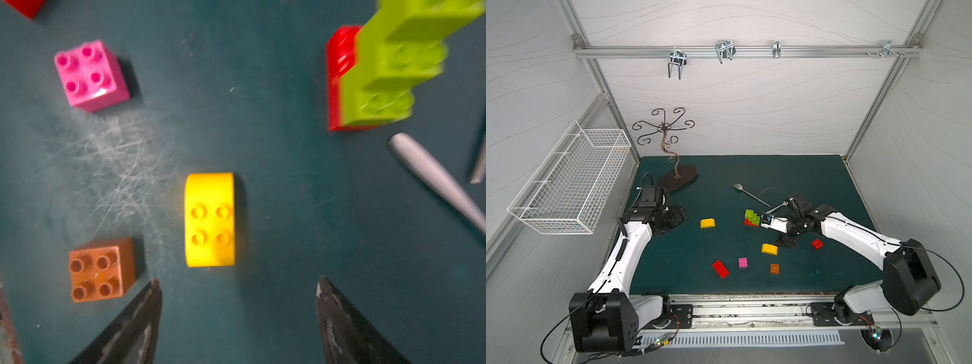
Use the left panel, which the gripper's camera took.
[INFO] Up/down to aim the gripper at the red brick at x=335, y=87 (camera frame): Up.
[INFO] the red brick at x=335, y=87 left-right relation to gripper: Right.
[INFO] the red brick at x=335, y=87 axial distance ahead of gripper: 0.10 m.
